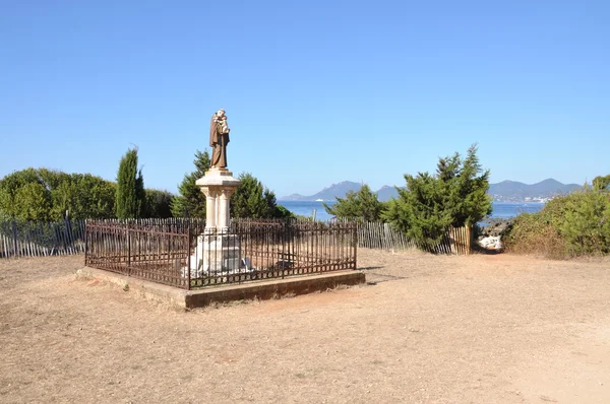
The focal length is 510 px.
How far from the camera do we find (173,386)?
230 inches

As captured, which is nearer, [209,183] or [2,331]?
[2,331]

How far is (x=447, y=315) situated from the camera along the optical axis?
376 inches

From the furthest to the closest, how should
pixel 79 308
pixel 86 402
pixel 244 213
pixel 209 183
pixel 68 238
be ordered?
1. pixel 244 213
2. pixel 68 238
3. pixel 209 183
4. pixel 79 308
5. pixel 86 402

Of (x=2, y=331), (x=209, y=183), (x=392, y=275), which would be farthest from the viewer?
(x=392, y=275)

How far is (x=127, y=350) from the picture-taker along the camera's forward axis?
7.23 meters

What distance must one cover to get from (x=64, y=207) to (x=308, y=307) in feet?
45.9

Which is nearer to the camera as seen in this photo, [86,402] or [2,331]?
[86,402]

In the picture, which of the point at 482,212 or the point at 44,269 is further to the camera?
the point at 482,212

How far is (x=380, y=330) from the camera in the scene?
8.34 meters

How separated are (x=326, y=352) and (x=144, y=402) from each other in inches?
105

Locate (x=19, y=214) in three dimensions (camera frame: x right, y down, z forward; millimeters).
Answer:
(-10809, 482, 19312)

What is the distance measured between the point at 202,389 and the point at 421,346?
10.9 feet

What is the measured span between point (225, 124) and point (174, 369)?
720 centimetres

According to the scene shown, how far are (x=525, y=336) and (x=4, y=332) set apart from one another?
8.27m

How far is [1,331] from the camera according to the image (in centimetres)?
818

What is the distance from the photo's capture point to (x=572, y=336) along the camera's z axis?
26.4 ft

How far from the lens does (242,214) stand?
24531 millimetres

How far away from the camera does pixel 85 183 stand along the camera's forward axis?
22.2m

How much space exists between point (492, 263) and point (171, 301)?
41.1 ft

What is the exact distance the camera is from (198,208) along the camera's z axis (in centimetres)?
2391

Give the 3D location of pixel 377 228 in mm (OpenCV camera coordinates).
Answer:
(3215, 1191, 22531)

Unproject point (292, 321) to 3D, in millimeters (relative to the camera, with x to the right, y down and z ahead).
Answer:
(-226, 2121, 9047)
